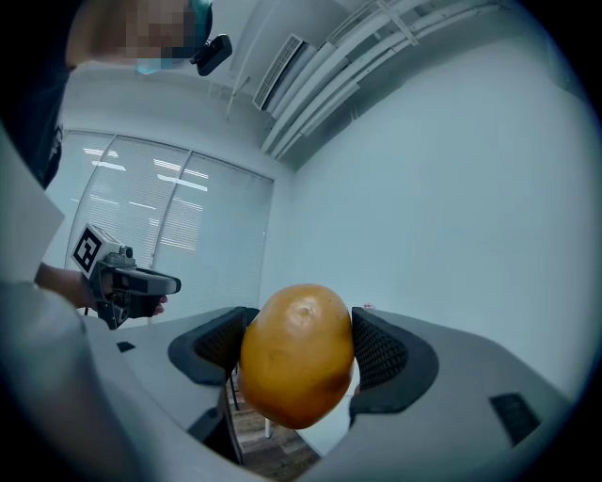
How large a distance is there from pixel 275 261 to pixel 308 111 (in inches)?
70.22

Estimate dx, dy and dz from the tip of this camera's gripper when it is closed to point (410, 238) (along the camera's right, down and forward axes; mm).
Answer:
(592, -53, 544)

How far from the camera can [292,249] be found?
1659 mm

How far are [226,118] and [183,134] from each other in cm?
65.0

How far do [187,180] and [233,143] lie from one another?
82.1 cm

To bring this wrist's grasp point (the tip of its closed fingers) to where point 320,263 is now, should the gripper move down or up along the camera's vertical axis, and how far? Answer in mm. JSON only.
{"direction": "down", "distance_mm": 158}

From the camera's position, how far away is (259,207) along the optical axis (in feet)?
5.709

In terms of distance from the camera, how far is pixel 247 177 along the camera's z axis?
5.600 feet

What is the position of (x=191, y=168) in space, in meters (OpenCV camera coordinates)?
(-1.281, -0.827, 1.321)

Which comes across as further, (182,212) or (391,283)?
(182,212)

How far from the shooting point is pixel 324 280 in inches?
43.94

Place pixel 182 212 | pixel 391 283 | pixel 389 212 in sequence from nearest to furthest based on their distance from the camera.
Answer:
pixel 391 283
pixel 389 212
pixel 182 212

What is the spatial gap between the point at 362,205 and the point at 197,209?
1.612 metres

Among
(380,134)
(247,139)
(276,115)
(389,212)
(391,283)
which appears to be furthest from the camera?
(247,139)

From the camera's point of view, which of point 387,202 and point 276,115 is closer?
point 387,202

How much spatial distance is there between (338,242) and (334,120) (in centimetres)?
166.0

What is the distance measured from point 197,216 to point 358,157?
1.691 meters

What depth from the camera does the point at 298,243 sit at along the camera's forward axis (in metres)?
1.571

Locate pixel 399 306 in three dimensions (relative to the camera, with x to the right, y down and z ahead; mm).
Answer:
(510, 352, 612)

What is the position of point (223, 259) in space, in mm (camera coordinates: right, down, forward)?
(-836, 223, 1416)

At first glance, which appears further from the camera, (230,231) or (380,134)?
(230,231)

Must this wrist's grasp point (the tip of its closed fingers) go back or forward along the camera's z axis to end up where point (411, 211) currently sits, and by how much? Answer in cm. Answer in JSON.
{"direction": "forward", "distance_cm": 56.3}

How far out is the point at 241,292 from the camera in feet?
4.788

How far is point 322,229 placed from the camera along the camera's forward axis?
1.292 meters

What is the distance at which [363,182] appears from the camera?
100.3cm

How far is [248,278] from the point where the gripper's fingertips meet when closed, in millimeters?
1595

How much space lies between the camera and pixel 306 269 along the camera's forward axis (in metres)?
1.353
